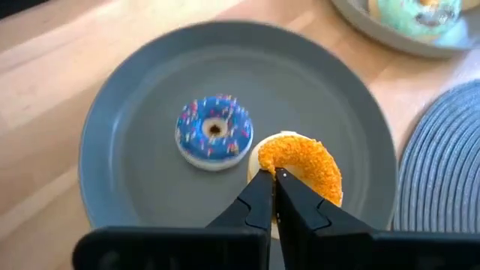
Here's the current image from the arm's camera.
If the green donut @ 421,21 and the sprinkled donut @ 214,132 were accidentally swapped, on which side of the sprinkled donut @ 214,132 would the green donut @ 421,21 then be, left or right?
left

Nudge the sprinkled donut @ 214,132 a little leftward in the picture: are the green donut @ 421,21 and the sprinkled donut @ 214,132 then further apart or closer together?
further apart

